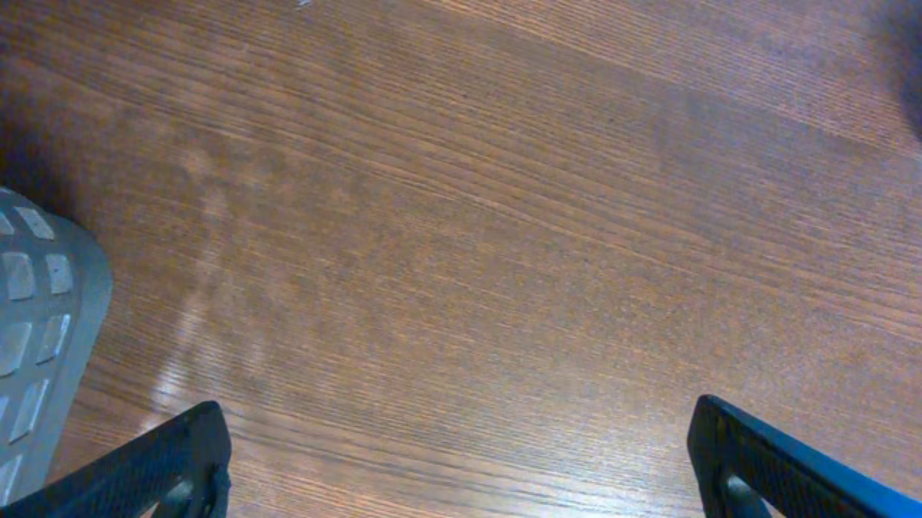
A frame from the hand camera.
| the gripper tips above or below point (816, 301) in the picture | Below |
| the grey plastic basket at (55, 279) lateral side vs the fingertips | Left |
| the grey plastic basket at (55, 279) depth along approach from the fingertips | 11 centimeters |
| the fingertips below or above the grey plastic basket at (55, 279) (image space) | Below |
